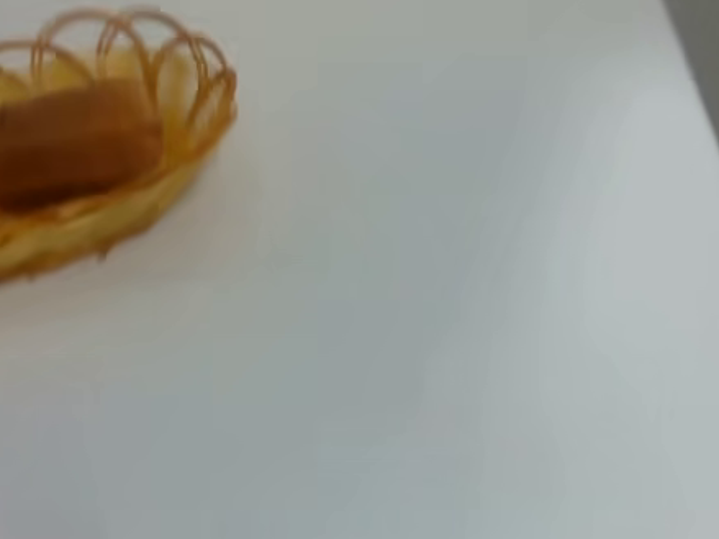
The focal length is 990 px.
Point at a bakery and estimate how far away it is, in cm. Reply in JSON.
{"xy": [64, 141], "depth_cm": 39.9}
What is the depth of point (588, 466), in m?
0.37
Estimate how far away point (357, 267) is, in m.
0.42
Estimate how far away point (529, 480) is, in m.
0.36
